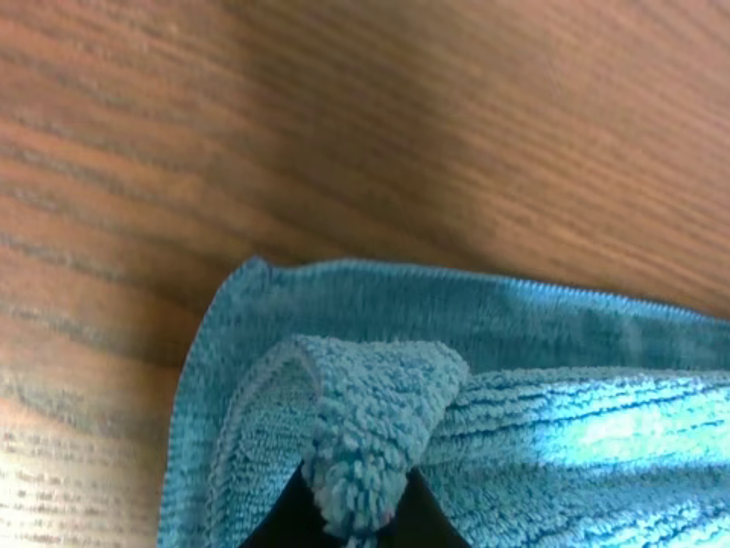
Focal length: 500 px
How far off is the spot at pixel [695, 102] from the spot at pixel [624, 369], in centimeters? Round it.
Around 12 cm, point to point.
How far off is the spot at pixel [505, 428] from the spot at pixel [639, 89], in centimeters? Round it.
Around 15 cm, point to point.
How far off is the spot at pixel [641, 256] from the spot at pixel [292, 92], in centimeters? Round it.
Around 15 cm, point to point.
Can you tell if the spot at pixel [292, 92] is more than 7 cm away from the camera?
Yes
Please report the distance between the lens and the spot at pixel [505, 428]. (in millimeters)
It's about 164 mm away.
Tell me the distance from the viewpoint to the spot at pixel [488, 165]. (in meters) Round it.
About 0.17 m from the camera.
